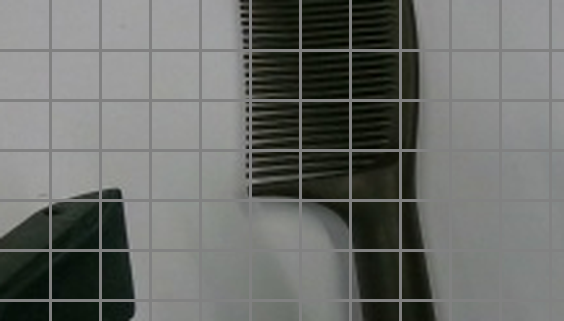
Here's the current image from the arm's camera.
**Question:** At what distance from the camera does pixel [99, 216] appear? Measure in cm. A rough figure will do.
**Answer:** approximately 8 cm

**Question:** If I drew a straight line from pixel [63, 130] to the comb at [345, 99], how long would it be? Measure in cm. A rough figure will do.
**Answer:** approximately 8 cm

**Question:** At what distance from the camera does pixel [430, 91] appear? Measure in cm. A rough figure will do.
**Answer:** approximately 17 cm

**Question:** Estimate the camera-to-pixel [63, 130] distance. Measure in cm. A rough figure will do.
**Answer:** approximately 16 cm

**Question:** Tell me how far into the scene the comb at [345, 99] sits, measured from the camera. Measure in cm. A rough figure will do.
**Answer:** approximately 16 cm

